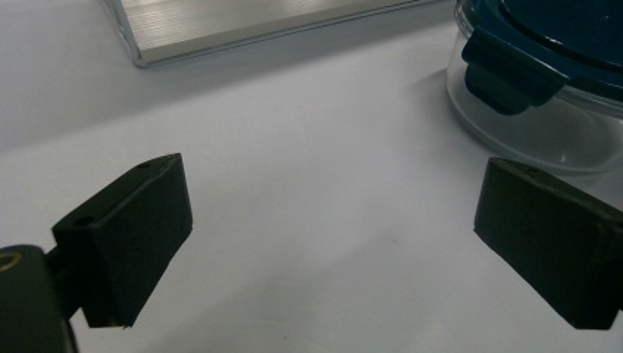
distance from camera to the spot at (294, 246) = 0.149 meters
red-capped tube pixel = Not visible
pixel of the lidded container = (544, 81)
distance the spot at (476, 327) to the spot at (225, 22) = 0.253 meters
